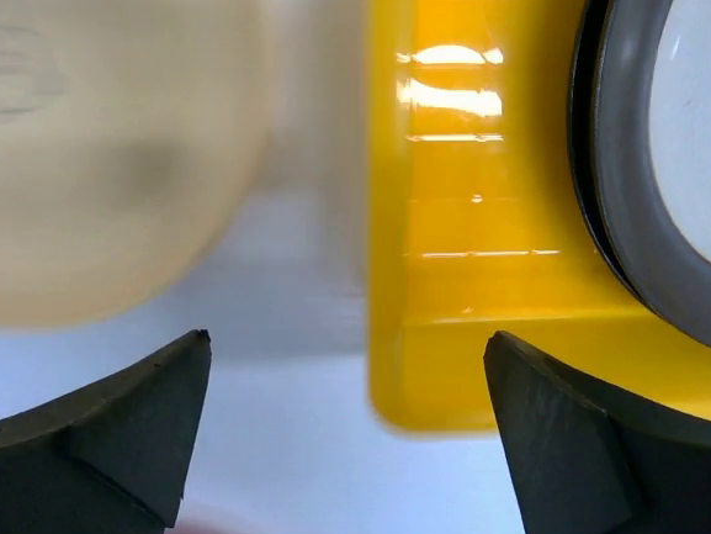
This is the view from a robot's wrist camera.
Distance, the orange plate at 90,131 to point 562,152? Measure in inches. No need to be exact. 7 inches
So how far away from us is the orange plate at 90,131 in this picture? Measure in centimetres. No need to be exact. 18 centimetres
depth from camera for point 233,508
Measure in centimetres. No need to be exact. 26 centimetres
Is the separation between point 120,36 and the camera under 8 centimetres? Nope
